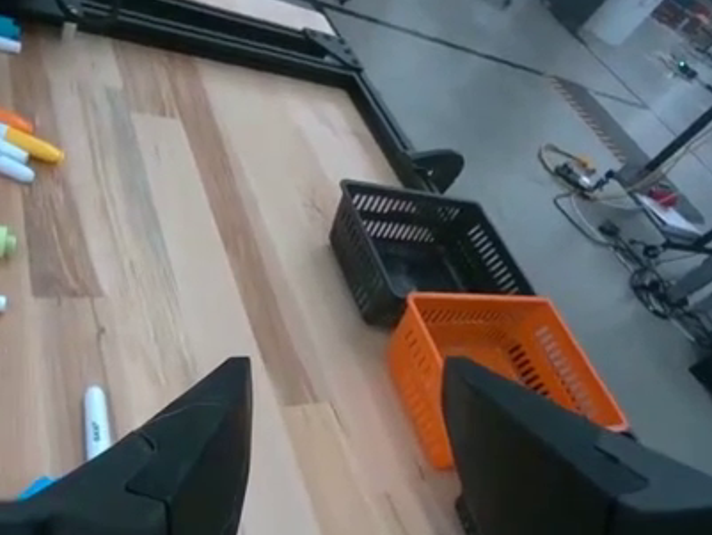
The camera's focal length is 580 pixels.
am i right that the surface at <380, 38> is further from camera than the surface at <654, 87>
(Y/N)
=> N
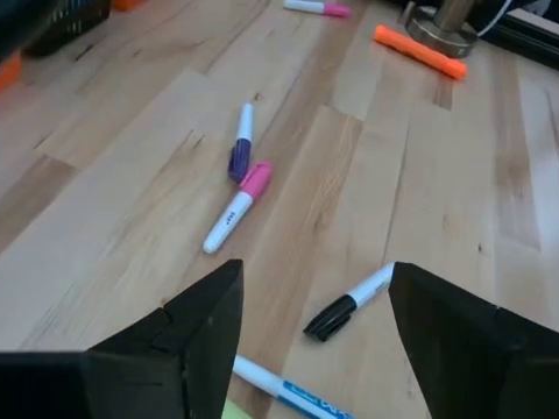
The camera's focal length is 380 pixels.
am i right that the surface at <341, 48> is further from camera than the surface at <318, 315>
(Y/N)
=> Y
